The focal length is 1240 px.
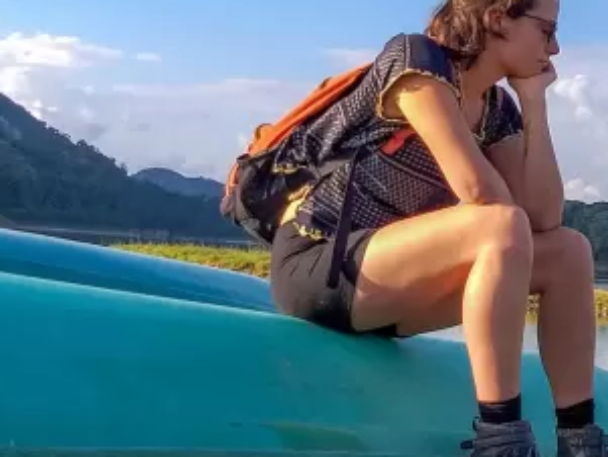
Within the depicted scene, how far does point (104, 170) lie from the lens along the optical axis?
57920 mm

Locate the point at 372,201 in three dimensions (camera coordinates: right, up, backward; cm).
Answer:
(17, 7, -307)

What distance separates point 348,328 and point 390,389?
0.73 ft

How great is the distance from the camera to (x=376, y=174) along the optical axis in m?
3.07

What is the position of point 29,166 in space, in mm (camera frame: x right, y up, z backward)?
(-9435, 2111, -44974)

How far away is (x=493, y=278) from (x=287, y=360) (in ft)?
1.81

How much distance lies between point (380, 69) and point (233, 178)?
584 mm

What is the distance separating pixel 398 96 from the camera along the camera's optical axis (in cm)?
290

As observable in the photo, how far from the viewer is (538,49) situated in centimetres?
306

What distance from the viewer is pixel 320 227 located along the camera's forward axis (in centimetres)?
310

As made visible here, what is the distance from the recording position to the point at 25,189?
137 feet

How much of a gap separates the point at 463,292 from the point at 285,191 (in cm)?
59

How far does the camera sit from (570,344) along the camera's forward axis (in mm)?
3040

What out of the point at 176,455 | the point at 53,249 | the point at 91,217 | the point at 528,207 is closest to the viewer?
the point at 176,455

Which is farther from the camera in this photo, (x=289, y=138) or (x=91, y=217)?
(x=91, y=217)

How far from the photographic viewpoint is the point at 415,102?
9.35ft

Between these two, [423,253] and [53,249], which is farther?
[53,249]

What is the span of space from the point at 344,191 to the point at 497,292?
53 cm

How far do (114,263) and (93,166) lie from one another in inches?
2141

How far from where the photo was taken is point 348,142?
3.10m

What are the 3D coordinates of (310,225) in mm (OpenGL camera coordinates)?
(17, 7, -3110)

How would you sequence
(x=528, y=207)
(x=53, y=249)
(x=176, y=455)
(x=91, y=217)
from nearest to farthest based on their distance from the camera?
1. (x=176, y=455)
2. (x=528, y=207)
3. (x=53, y=249)
4. (x=91, y=217)

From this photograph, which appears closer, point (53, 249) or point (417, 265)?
point (417, 265)
